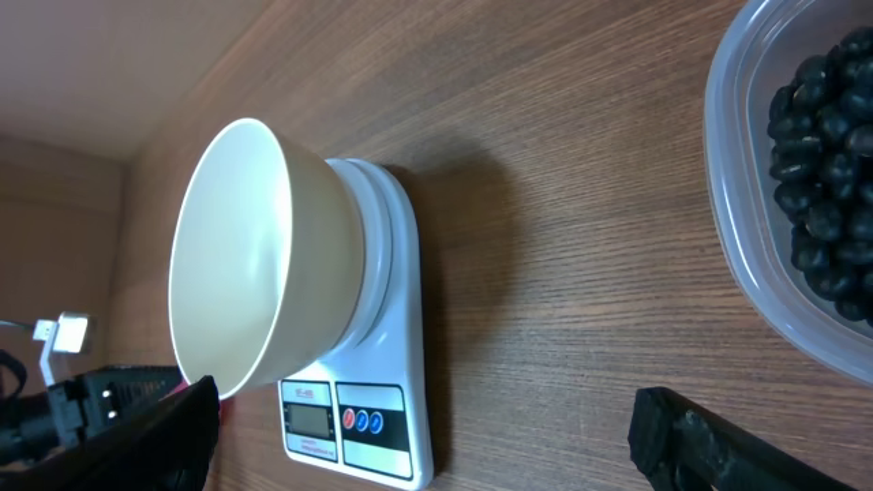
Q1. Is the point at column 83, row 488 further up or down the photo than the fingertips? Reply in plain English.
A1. In the photo, the point at column 83, row 488 appears further down.

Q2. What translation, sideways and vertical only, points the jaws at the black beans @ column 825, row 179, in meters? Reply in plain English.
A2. The in-plane displacement between the gripper axis and the black beans @ column 825, row 179 amounts to 0.109 metres to the right and 0.037 metres up.

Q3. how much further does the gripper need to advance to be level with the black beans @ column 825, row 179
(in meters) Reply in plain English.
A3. Ignoring sideways offset, the black beans @ column 825, row 179 are ahead of the fingertips along the tool axis by 0.047 metres.

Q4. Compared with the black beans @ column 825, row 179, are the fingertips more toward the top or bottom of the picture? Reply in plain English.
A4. The fingertips are nearer the bottom of the picture than the black beans @ column 825, row 179.

